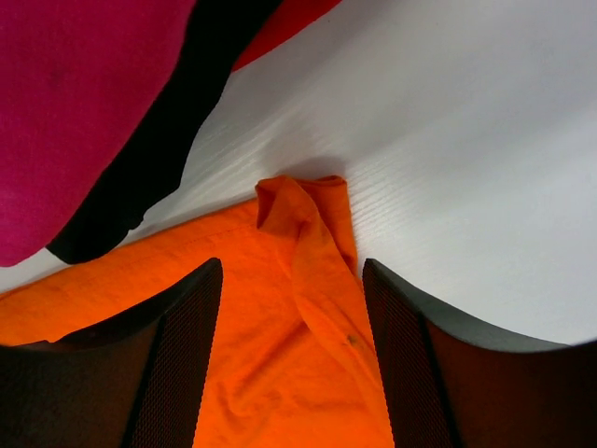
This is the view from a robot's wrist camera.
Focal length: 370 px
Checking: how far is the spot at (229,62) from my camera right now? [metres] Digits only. 0.128
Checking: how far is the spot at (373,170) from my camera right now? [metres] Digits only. 0.185
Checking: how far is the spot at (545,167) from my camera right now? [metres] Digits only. 0.178
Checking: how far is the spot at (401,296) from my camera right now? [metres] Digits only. 0.105
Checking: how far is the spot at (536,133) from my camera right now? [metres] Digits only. 0.171
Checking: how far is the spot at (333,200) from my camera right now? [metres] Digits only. 0.187
